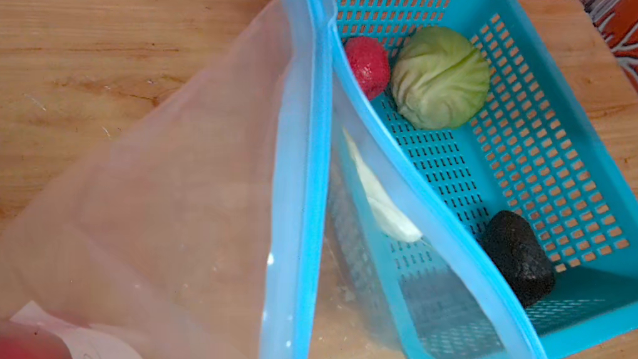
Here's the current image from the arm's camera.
For a 0.15 m opening, is the cabbage located at (439, 71) narrow enough?
Yes.

distance from the teal basket located at (527, 160) to the cabbage located at (439, 71)? Give it in meters. Reply in plain English.
approx 0.128 m

Find the distance between the cabbage located at (439, 71) and the camera. Give it in meters. Reply in plain English.
Somewhere near 0.406 m.

